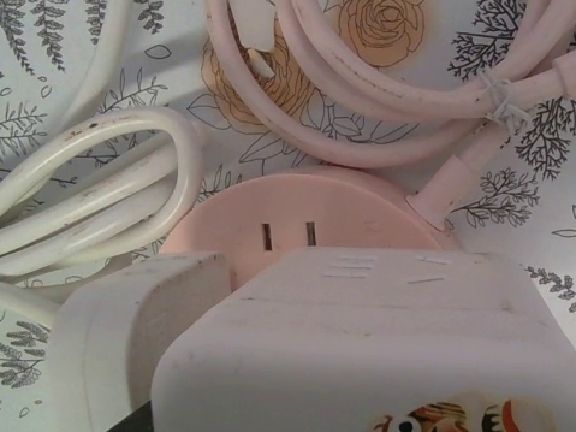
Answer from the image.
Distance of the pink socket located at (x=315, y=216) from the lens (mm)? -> The camera is separated from the pink socket located at (x=315, y=216) by 137 mm.
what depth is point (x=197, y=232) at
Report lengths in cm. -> Looking through the camera, point (x=197, y=232) is about 14.9 cm away.
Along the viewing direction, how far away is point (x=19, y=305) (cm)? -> Relative to the camera, point (x=19, y=305) sits at a depth of 16.7 cm.
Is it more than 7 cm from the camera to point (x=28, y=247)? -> yes
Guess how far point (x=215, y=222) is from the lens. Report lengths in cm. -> From the viewpoint of this photo, point (x=215, y=222) is 14.7 cm away.
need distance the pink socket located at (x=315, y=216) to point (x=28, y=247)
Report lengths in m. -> The 3D distance between the pink socket located at (x=315, y=216) and point (x=28, y=247) comes to 0.095 m.
